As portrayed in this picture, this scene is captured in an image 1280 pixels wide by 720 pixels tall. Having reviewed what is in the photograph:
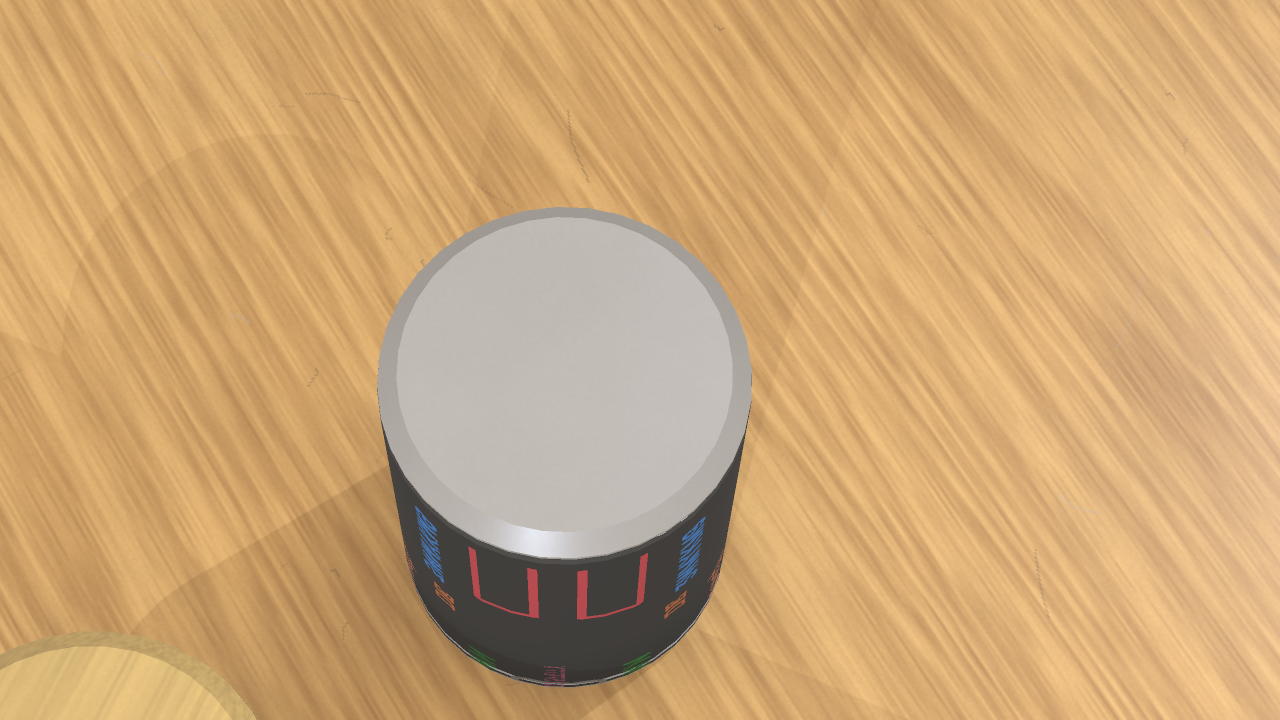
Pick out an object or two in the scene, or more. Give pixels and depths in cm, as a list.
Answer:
- can (564, 441): 53.6 cm

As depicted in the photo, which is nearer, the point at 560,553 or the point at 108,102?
the point at 560,553

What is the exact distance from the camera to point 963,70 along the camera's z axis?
690 millimetres

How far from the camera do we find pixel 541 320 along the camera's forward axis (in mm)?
545

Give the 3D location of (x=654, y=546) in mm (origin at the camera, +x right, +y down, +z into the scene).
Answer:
(3, 36, 541)

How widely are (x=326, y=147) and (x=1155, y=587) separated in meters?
0.226

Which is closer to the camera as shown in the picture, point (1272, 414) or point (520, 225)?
point (520, 225)

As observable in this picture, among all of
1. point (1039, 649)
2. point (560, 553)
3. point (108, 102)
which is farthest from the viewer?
point (108, 102)

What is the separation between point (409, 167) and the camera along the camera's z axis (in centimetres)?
67.7

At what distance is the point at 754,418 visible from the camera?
0.656 metres

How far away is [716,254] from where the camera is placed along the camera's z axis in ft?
2.201

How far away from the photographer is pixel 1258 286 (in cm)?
67.1

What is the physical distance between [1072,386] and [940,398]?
3.2 centimetres

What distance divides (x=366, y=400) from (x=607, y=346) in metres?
0.127

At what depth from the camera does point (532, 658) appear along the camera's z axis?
0.606 m

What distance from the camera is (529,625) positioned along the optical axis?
0.580m

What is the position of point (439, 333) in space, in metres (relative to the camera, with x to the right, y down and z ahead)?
(-0.039, -0.005, 0.544)

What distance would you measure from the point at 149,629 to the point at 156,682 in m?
0.119
